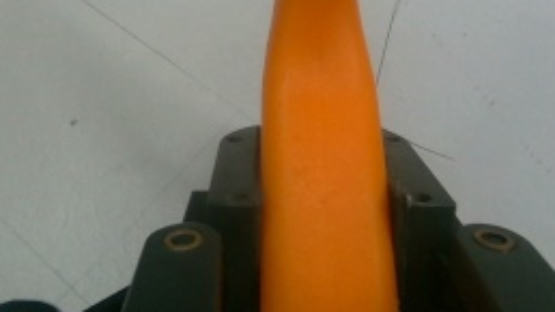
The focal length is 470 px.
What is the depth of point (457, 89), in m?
0.202
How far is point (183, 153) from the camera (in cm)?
18.8
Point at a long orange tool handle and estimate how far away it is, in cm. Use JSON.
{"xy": [330, 302], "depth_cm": 7.2}
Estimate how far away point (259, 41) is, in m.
0.212
